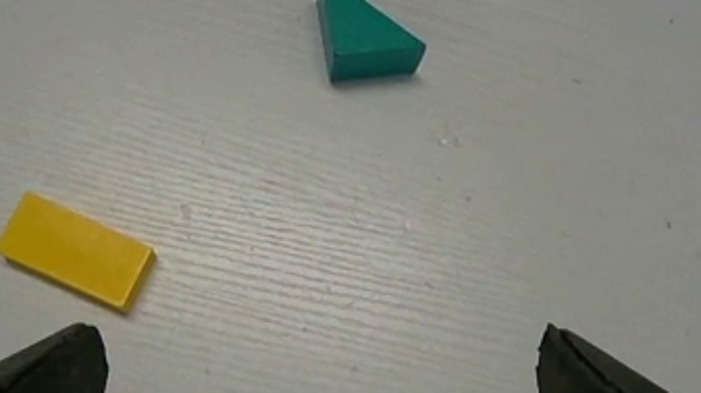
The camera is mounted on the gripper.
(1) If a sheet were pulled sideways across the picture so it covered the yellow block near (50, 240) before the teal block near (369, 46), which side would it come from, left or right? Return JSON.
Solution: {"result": "left"}
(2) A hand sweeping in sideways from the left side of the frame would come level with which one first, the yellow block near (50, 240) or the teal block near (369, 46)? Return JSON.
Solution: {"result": "the yellow block"}
